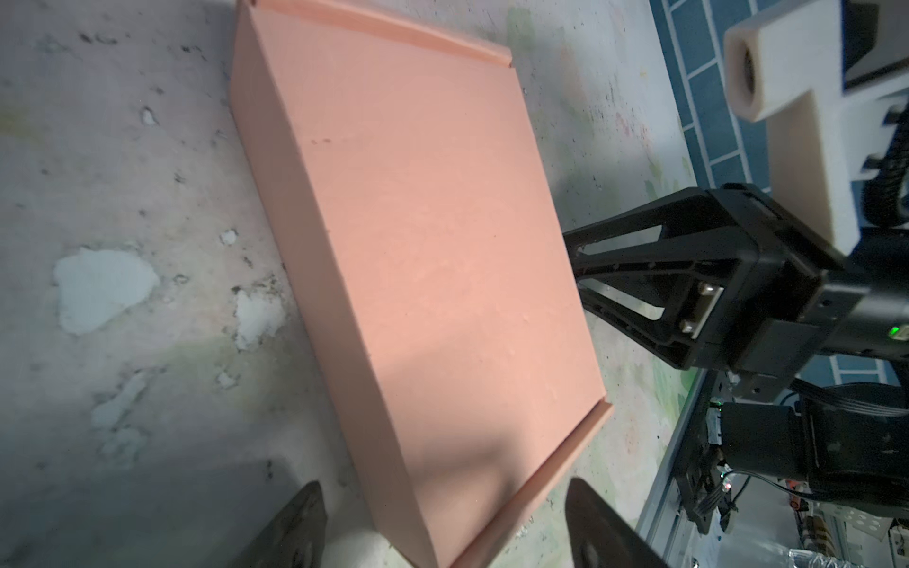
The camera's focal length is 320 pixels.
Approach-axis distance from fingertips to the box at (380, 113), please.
Approximately 2 in.
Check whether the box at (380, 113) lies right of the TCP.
no
